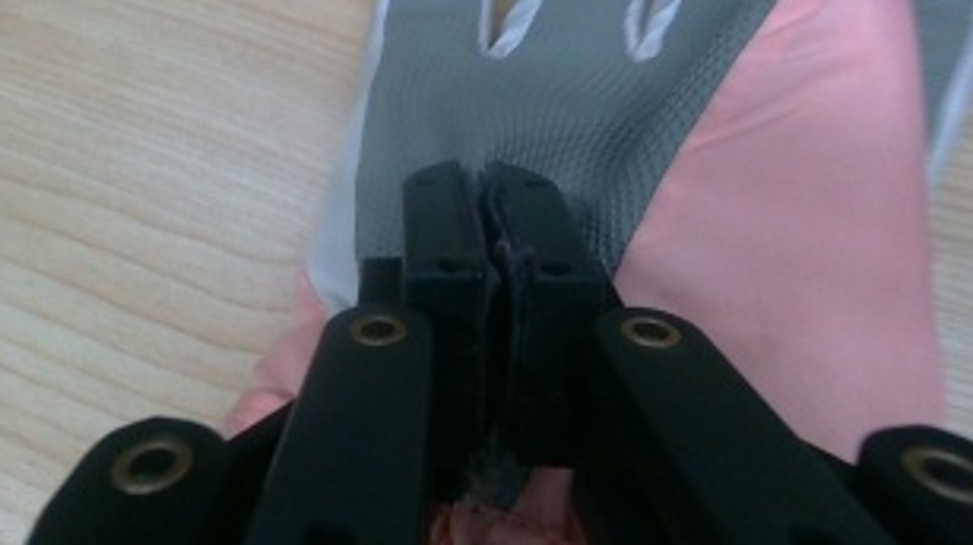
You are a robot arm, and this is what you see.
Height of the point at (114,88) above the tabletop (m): 0.00
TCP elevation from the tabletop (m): 0.03
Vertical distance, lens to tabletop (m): 0.13
